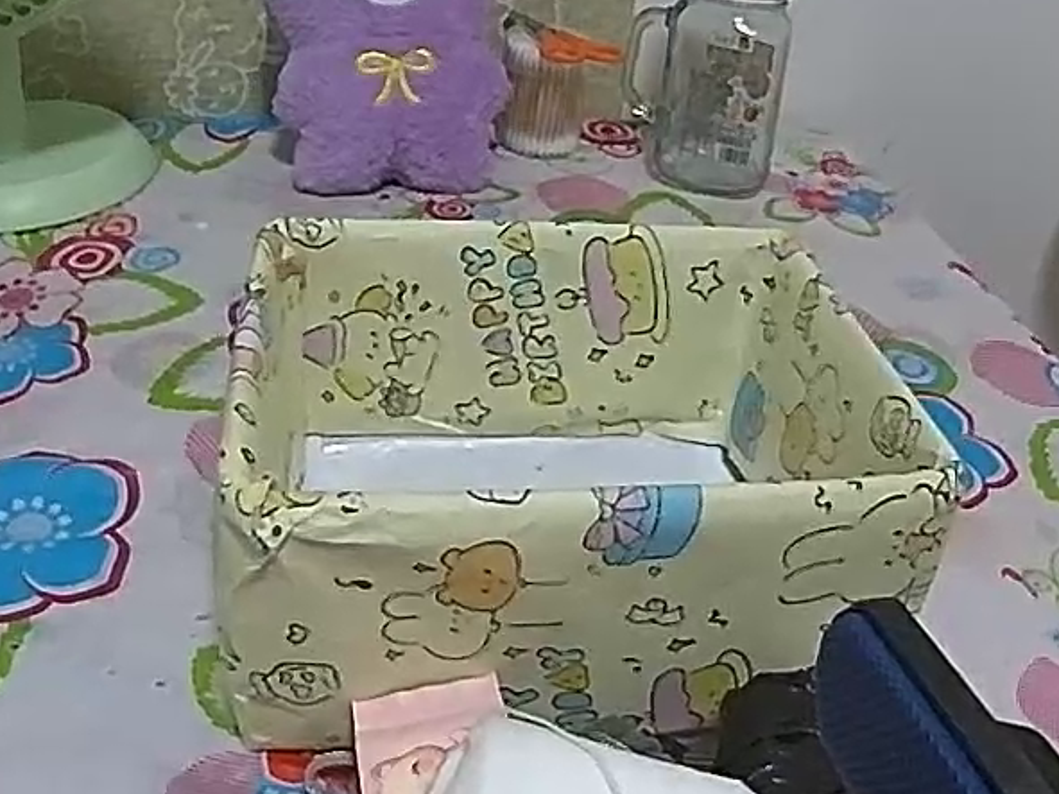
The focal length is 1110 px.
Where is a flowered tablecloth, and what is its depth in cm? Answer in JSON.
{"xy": [6, 465], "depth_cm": 41.0}
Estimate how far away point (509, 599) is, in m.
0.26
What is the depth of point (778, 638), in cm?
27.5
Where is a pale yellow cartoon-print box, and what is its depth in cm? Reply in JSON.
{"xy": [597, 572], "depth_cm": 25.8}
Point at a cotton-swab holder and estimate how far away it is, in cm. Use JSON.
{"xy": [543, 97], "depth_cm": 69.1}
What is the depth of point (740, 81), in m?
0.63
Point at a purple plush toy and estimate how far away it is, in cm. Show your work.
Pixel: (391, 34)
Edges: (283, 38), (497, 16)
Apparent size = sqrt((497 - 283)^2 + (38 - 16)^2) = 215 px
Physical size: about 12.9 cm
Depth = focal length * physical size / apparent size = 1110 * 12.9 / 215 = 66.6 cm
